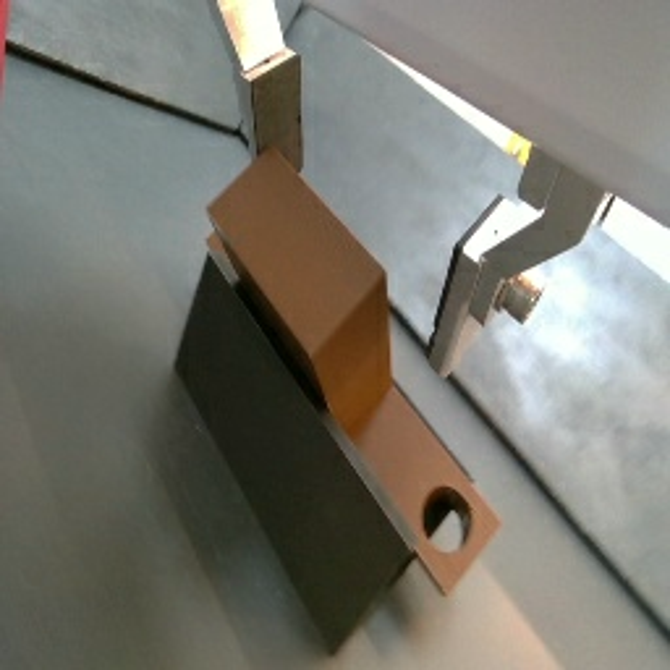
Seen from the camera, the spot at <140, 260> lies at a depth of 23.6 centimetres.
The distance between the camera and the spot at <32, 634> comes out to 10.7 centimetres.
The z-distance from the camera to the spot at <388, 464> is 17.3 centimetres.
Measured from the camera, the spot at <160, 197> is 29.7 centimetres away.
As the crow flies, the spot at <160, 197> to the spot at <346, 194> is 20.5 centimetres.
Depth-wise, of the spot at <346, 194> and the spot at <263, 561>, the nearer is the spot at <263, 561>.
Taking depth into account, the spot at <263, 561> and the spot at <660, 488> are 30.9 centimetres apart.
